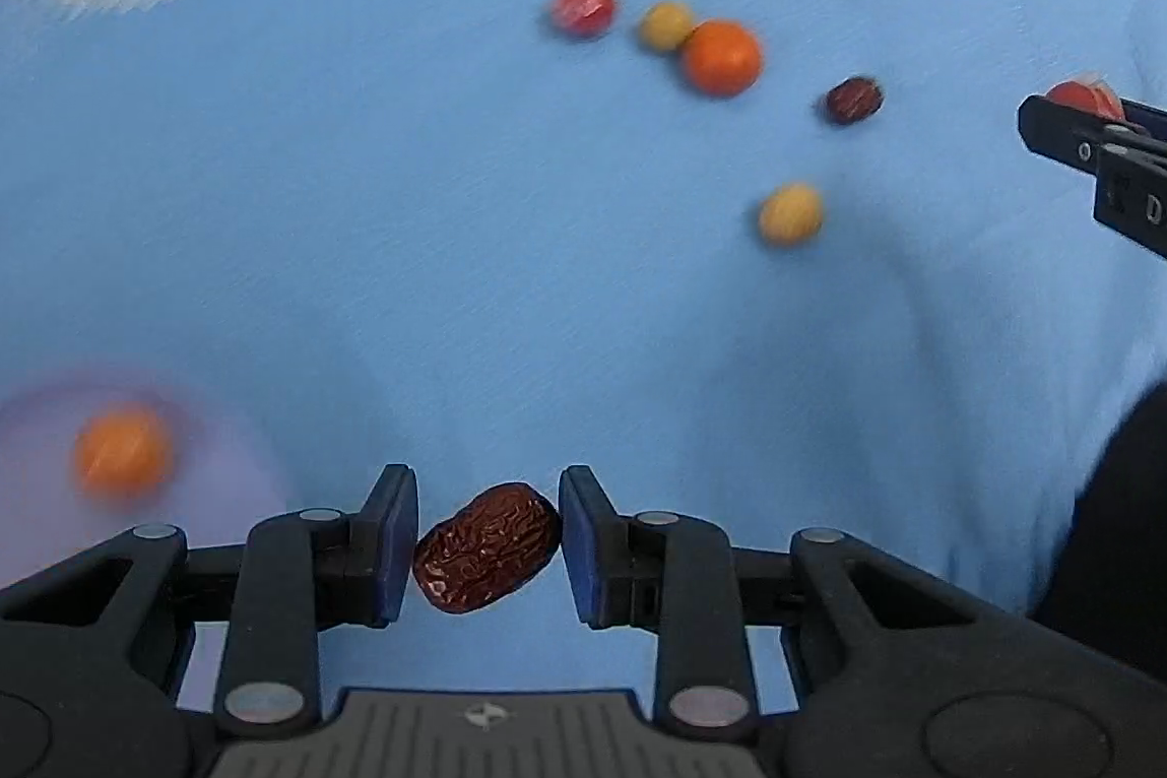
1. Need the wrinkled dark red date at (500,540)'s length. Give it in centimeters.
3.0 centimeters
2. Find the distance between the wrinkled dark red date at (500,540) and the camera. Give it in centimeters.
13.7 centimeters
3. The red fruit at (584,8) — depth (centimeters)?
34.9 centimeters
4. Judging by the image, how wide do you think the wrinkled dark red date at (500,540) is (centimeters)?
1.9 centimeters
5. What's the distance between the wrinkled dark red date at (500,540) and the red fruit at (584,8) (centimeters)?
28.7 centimeters
